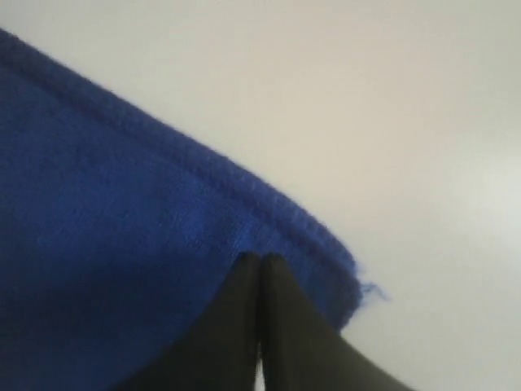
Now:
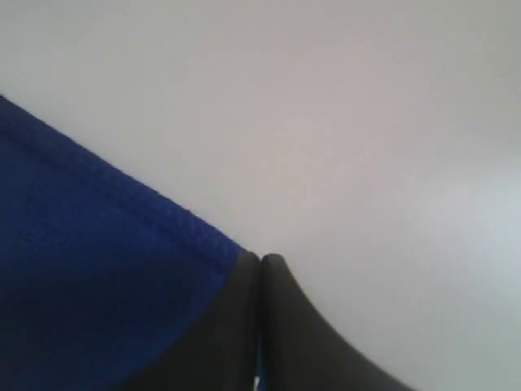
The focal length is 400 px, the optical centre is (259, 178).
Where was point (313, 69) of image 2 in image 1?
[358, 17]
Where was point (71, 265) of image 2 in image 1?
[140, 210]
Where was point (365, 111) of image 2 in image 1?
[412, 55]
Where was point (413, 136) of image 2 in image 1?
[464, 78]
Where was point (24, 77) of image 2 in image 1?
[88, 40]
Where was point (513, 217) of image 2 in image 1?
out of view
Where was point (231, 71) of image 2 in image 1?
[278, 23]
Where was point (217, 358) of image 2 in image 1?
on the gripper
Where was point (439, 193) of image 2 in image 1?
[492, 135]
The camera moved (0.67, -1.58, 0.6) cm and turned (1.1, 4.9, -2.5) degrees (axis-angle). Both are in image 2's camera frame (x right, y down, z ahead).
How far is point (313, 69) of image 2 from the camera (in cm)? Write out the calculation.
Match in image 1: (358, 17)
Lens distortion: small
With the camera's turn undone = (358, 17) rotated by (-1.1, -4.9, 2.5) degrees = (328, 32)
Parallax in y = 32 - 69 = -37 px
Pixels from centre = 32 - 178 = -146 px
Depth = (focal length · move down - pixels from centre · move ahead) / parallax = (400 · (-1.58) - (-146) · 0.6) / (-37) = (-632 - (-87.6)) / (-37) = -544.4 / (-37) = 14.7 cm
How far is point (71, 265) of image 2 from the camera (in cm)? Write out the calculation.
Match in image 1: (140, 210)
Lens distortion: small
With the camera's turn undone = (140, 210) rotated by (-1.1, -4.9, 2.5) degrees = (100, 213)
Parallax in y = 213 - 265 = -52 px
Pixels from centre = 213 - 178 = 35 px
Depth = (focal length · move down - pixels from centre · move ahead) / parallax = (400 · (-1.58) - 35 · 0.6) / (-52) = (-632 - 21) / (-52) = -653 / (-52) = 12.6 cm
